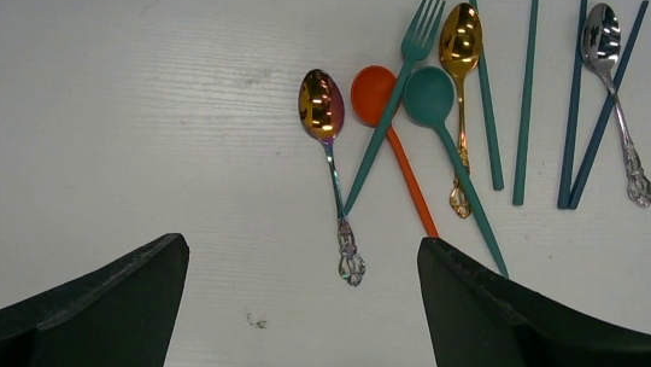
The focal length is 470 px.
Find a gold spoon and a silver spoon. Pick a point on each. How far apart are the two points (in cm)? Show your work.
Gold spoon: pixel (462, 30), depth ≈ 35.4 cm
Silver spoon: pixel (602, 36), depth ≈ 36.3 cm
Difference across the image ≈ 11.3 cm
Depth difference = 36.3 - 35.4 = 0.9 cm
Straight-line distance = √(difference across the image² + depth difference²) = √(11.3² + 0.9²) = 11.3 cm
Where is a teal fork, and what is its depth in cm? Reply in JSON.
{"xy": [418, 39], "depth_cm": 36.6}
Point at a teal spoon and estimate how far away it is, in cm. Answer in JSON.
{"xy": [429, 93], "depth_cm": 35.9}
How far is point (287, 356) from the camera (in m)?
0.353
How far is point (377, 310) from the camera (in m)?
0.359
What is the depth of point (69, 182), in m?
0.349
